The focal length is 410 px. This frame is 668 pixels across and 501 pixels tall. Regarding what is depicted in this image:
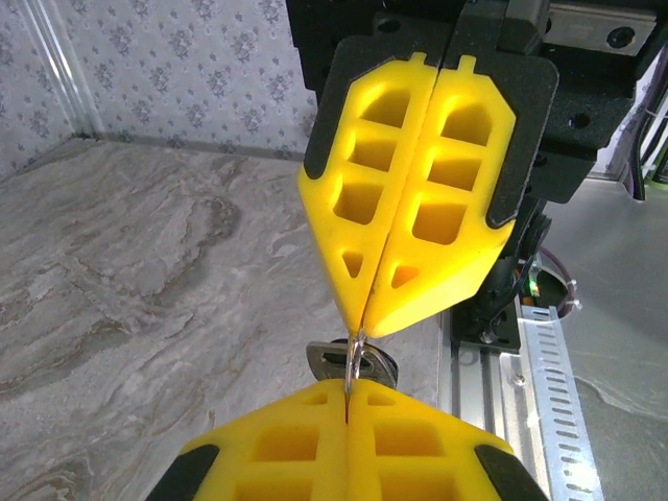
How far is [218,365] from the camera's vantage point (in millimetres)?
406

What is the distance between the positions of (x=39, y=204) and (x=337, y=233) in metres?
0.694

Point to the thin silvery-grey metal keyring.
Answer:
(354,364)

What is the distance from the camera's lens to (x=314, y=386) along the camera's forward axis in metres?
0.085

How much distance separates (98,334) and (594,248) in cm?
61.6

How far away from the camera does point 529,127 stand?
0.292 feet

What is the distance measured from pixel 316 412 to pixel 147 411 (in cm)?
35.8

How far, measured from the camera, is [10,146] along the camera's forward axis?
2.312 ft

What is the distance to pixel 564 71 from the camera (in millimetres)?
119

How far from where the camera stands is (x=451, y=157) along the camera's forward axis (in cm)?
9.3

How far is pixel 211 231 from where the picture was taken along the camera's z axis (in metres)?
0.568

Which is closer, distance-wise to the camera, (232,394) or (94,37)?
(232,394)

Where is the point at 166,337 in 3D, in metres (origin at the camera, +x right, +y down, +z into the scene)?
(-0.182, 0.091, 0.431)

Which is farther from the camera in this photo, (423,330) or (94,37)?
(94,37)

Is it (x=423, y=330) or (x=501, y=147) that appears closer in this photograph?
(x=501, y=147)

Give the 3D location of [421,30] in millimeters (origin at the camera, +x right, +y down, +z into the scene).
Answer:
(20, -55, 101)

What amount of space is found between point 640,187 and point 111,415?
2.511ft

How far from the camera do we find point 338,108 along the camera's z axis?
3.84 inches
